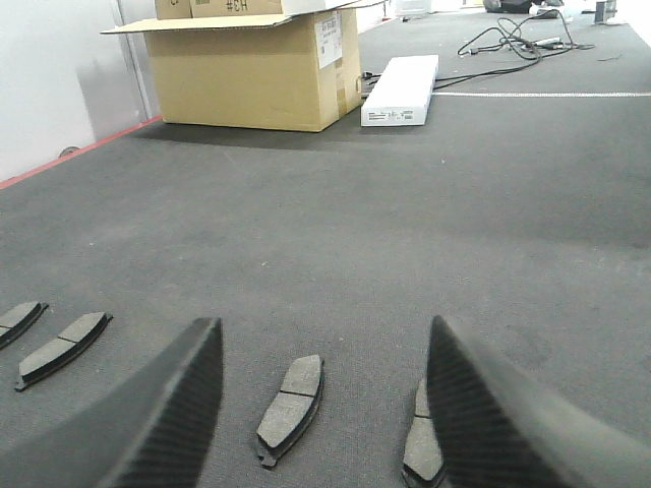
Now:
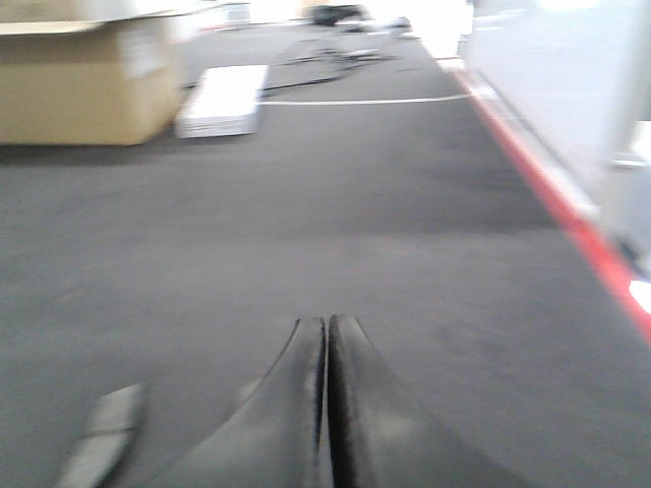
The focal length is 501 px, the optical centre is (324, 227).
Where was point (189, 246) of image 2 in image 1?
[367, 232]
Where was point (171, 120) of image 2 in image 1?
[352, 109]
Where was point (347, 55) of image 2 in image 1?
[536, 43]
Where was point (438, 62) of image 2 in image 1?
[647, 52]
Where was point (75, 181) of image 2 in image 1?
[267, 162]
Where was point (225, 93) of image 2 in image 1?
[405, 83]
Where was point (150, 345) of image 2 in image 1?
[331, 320]
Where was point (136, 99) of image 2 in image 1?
[324, 88]
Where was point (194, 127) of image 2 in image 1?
[373, 116]
